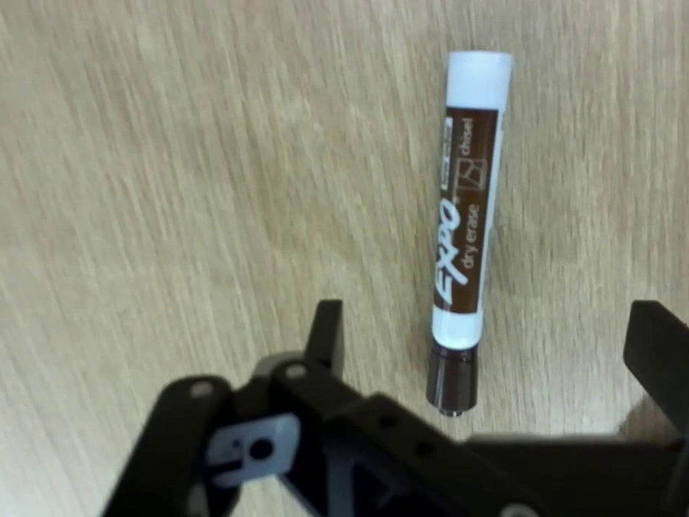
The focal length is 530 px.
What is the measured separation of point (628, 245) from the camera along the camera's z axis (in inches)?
6.62

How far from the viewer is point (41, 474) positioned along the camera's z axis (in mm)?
216

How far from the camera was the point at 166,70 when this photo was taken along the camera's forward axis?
0.165m

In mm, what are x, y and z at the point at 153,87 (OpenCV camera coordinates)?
(-58, -52, 167)

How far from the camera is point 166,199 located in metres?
0.178

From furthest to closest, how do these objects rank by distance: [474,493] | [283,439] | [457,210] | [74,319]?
[74,319], [457,210], [283,439], [474,493]

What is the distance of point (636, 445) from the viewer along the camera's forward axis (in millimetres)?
92

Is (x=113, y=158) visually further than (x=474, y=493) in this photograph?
Yes

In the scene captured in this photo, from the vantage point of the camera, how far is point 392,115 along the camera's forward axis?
163 millimetres

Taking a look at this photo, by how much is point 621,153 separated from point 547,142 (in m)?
0.024

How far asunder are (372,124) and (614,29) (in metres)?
0.076

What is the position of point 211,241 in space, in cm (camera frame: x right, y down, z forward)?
(-4.4, -0.6, 18.0)

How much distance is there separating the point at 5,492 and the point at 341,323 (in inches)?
6.69

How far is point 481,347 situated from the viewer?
0.183 m

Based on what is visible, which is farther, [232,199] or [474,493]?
[232,199]

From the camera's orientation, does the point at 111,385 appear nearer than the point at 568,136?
No

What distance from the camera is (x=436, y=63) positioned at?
157mm

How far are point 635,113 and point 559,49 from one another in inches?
1.22

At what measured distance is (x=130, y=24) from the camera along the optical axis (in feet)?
0.534

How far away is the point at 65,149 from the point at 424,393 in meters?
0.145

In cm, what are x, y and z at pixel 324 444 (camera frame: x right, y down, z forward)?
(-0.3, 3.4, 9.7)

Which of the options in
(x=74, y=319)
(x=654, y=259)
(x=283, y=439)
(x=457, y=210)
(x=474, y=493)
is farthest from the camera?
(x=74, y=319)

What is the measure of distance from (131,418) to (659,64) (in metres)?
0.217
